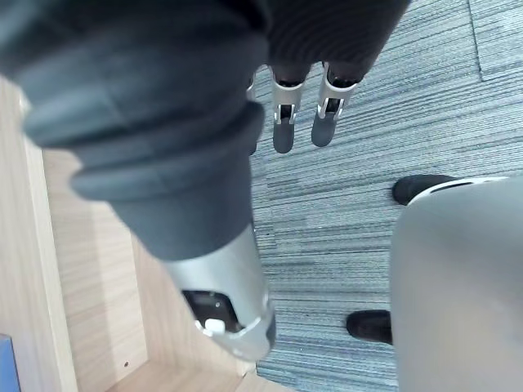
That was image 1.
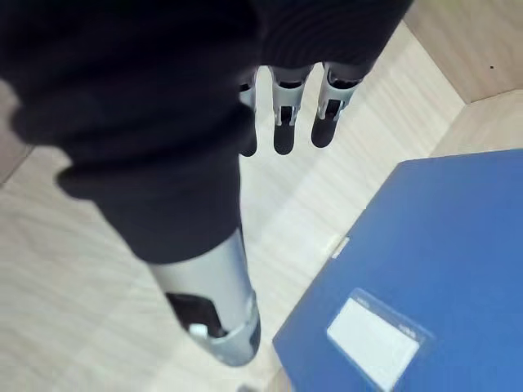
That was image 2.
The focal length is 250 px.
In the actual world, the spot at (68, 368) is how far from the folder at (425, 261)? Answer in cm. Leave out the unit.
37.9
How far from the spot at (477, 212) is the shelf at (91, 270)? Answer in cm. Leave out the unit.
37.6
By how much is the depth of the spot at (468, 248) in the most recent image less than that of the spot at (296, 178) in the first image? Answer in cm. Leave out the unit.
42.5
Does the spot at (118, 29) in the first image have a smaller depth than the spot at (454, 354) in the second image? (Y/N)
Y.
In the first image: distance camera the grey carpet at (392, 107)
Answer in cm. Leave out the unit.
52.5
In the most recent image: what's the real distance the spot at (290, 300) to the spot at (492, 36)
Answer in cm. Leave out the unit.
41.8
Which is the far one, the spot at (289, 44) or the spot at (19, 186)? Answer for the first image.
spot at (19, 186)
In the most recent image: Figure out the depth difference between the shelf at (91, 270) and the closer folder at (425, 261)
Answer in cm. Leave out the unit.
4.2
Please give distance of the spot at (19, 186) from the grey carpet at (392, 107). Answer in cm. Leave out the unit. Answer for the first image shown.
65.3
